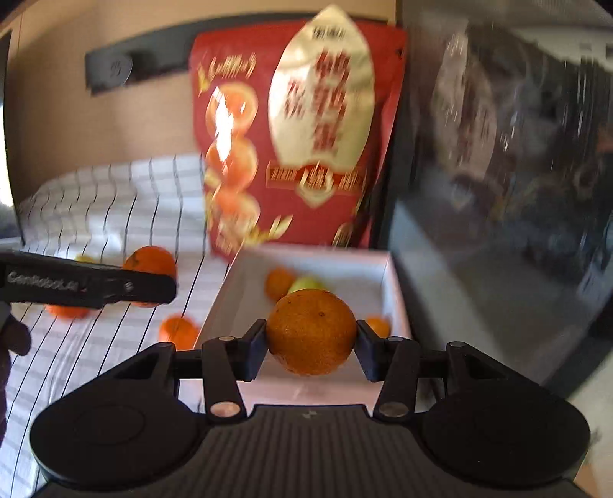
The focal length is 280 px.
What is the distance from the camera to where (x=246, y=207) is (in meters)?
0.362

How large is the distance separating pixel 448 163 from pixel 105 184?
22.31 inches

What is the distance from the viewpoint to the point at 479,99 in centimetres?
19.8

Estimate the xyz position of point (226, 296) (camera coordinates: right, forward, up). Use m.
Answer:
(-0.093, 0.310, -0.043)

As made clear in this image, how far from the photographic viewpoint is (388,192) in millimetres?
384

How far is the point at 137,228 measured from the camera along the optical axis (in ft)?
1.368

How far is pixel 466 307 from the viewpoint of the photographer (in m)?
0.208

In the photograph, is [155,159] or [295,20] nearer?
[295,20]

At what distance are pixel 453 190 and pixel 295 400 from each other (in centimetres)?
29.7

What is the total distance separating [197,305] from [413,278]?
0.281 m

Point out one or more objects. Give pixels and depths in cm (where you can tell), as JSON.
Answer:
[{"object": "orange fruit", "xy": [279, 285], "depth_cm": 35.9}, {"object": "checked cloth", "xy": [115, 191], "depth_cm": 43.4}, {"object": "yellow-green fruit", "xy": [306, 285]}]

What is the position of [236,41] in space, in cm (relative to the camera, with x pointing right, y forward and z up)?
(-8.9, 27.0, 26.6)

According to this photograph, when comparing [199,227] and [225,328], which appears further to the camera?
[199,227]

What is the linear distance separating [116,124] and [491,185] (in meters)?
0.548

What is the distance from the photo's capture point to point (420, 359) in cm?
7.9

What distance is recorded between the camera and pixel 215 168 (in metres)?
0.357

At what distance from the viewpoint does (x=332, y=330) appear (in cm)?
11.0

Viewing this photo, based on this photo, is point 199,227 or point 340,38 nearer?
point 340,38
